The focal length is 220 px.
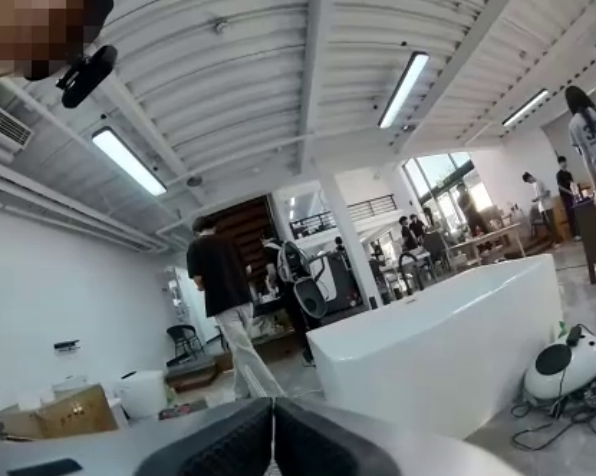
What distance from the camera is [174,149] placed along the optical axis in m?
2.390

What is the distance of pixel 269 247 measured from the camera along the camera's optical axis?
229.7 centimetres

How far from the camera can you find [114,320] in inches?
86.28

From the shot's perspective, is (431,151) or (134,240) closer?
(134,240)

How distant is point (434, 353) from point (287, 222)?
128.66 inches

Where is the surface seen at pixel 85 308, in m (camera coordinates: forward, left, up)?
(1.780, 2.535, -0.713)

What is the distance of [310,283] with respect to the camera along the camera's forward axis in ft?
7.197

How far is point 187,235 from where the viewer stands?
14.039 feet

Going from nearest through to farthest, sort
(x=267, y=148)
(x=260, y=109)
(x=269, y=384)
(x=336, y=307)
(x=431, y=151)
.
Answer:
1. (x=269, y=384)
2. (x=260, y=109)
3. (x=267, y=148)
4. (x=336, y=307)
5. (x=431, y=151)

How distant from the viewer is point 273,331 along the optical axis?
303.0 cm

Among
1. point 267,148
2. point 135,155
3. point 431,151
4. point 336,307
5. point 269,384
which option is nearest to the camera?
point 269,384

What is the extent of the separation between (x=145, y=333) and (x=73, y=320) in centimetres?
136.8

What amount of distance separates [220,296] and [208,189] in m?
2.592

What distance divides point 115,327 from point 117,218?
1.729 m

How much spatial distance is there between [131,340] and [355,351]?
10.681 feet

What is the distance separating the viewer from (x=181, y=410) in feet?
2.466

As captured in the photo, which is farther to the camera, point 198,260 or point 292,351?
point 292,351

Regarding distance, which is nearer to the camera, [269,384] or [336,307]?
[269,384]

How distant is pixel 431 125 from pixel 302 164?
2579 mm

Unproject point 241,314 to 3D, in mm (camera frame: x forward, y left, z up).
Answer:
(1510, 418, -569)

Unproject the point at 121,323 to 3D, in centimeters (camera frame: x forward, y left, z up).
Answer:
(230.4, 250.0, -110.0)

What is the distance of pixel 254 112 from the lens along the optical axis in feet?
8.003

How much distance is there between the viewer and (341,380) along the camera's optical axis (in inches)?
25.17
